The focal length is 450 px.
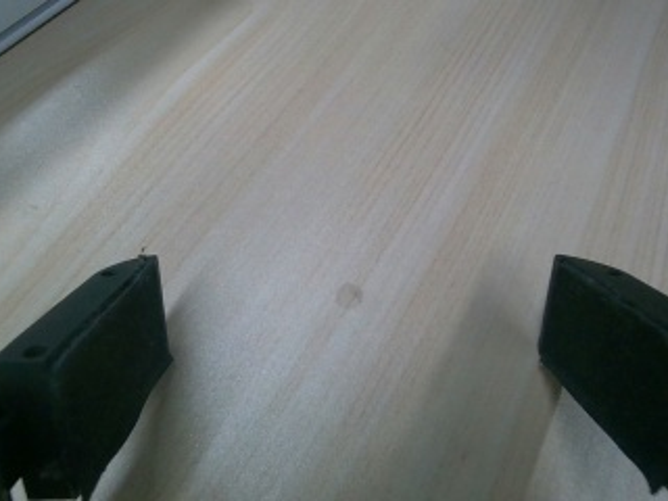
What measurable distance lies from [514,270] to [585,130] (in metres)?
0.056

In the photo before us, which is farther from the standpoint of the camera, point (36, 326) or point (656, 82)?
point (656, 82)

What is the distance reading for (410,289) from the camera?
11.0cm

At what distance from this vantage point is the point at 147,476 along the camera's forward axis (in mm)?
87

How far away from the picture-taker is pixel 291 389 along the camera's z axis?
0.097 meters

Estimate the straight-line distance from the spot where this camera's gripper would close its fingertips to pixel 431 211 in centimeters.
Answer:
2.9

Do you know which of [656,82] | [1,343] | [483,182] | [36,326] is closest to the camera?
[36,326]

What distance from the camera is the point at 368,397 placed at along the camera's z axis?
0.320 ft

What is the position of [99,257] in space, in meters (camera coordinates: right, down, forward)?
(-0.058, 0.002, 0.109)

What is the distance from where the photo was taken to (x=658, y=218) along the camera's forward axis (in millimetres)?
124

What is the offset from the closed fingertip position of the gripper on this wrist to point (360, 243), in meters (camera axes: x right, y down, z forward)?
(0.003, -0.009, 0.001)

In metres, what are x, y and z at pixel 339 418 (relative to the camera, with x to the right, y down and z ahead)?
(0.001, 0.035, 0.095)

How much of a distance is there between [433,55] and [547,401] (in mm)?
110

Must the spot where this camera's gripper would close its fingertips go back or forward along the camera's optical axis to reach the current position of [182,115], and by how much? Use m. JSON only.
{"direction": "forward", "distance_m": 0.019}

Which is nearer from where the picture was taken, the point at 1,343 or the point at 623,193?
the point at 1,343

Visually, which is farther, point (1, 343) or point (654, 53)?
point (654, 53)

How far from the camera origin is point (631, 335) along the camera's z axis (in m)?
0.070

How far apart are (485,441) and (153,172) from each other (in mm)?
105

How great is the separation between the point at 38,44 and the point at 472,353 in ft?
0.535

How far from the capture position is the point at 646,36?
161 mm

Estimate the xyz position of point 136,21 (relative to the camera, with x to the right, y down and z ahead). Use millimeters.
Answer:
(-68, -79, 152)

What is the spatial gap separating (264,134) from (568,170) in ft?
0.286

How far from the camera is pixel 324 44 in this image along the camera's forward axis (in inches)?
5.94

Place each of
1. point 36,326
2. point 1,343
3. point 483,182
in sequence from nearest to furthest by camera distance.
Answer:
point 36,326 < point 1,343 < point 483,182

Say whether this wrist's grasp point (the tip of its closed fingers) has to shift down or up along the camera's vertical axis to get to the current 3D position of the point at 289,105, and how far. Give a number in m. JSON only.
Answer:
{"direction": "up", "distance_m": 0.051}

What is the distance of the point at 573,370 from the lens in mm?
84

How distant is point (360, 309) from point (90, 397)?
2.40 inches
